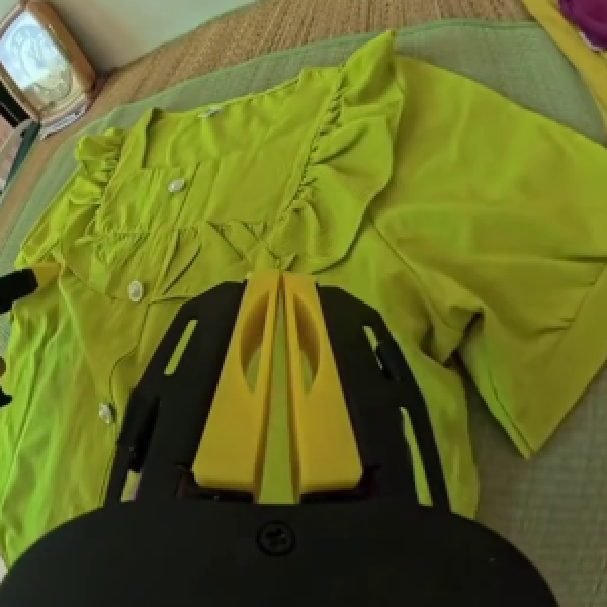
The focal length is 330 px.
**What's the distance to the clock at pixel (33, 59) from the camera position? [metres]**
In this image, the depth of the clock at pixel (33, 59) is roughly 0.56 metres.

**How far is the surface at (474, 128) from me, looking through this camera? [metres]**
The depth at the surface at (474, 128) is 0.23 metres.

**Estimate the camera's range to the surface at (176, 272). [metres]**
The depth at the surface at (176, 272) is 0.29 metres.

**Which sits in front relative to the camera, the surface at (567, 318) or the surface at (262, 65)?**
In the comparison between the surface at (567, 318) and the surface at (262, 65), the closer to the camera is the surface at (567, 318).

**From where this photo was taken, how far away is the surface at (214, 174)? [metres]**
In this image, the depth of the surface at (214, 174) is roughly 0.33 metres.

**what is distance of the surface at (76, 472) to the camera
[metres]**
From the viewpoint of this photo, the surface at (76, 472) is 0.25 metres away.

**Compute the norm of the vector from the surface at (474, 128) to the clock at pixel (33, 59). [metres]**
The distance separating the surface at (474, 128) and the clock at pixel (33, 59) is roughly 1.11 metres.

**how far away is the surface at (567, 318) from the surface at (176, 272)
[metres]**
Straight-line distance, the surface at (176, 272) to the surface at (567, 318): 0.31 metres.

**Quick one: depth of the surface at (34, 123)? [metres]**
Relative to the camera, the surface at (34, 123) sits at a depth of 0.77 metres.

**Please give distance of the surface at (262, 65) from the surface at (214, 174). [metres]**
A straight line from the surface at (262, 65) to the surface at (214, 174) would be 0.21 metres long.

